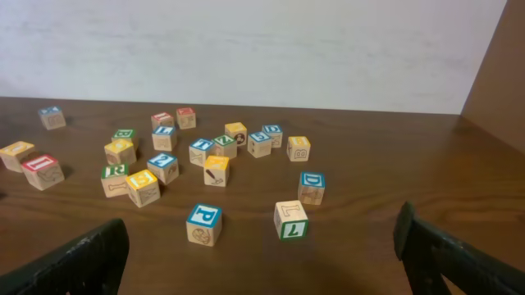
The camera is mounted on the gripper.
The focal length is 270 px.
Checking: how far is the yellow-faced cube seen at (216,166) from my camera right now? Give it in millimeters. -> 358
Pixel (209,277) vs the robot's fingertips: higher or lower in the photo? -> lower
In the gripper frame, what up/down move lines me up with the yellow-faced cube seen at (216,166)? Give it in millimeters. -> down by 102
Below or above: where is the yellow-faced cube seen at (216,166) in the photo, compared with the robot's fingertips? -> above
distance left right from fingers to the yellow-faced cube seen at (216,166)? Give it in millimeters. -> left by 60
